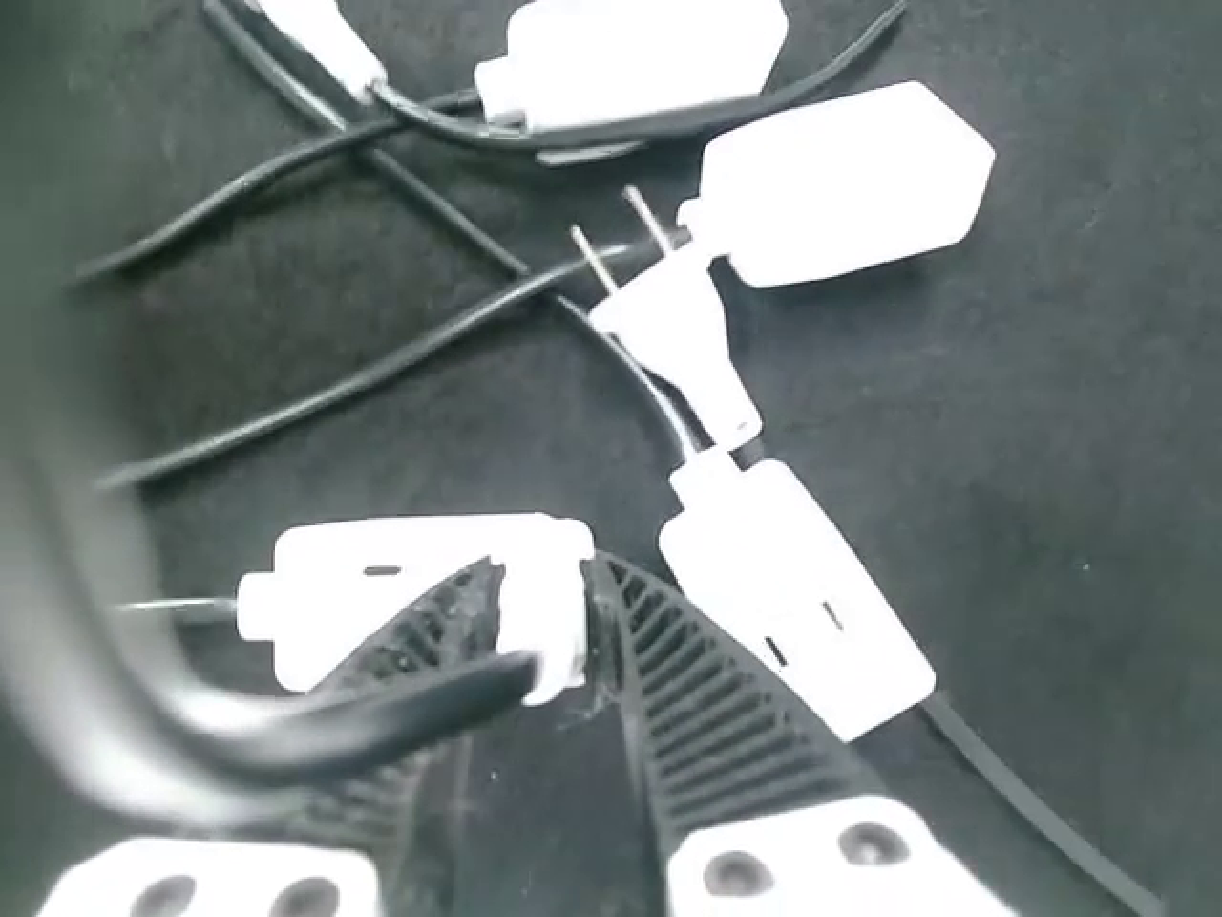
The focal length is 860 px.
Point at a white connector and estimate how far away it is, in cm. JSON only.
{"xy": [587, 62], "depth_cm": 15.6}
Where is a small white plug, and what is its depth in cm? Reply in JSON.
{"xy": [340, 58], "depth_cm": 16.3}
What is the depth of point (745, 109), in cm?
17.4
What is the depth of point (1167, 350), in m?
0.19
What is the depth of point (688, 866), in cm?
7.4
